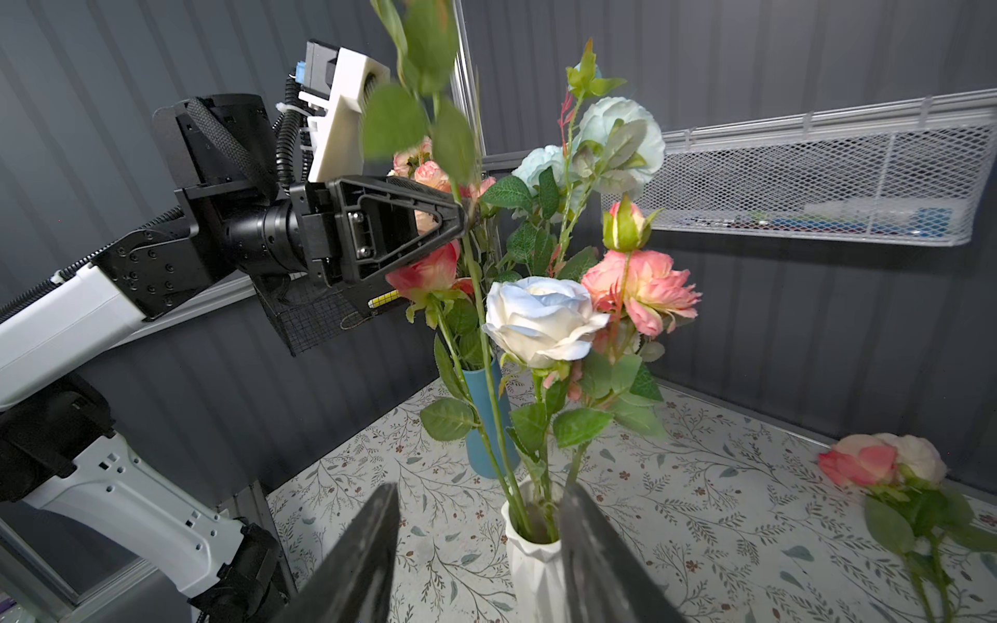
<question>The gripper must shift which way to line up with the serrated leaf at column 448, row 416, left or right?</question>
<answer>left</answer>
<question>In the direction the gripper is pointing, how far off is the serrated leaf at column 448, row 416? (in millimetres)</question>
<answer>approx. 154 millimetres</answer>
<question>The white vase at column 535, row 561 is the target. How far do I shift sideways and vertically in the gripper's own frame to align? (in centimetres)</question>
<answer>4.8 centimetres to the right, 22.3 centimetres down</answer>
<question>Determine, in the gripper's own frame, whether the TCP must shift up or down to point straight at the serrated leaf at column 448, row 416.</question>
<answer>down</answer>
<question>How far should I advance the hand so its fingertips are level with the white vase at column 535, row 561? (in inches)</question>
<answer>approx. 4.2 inches</answer>
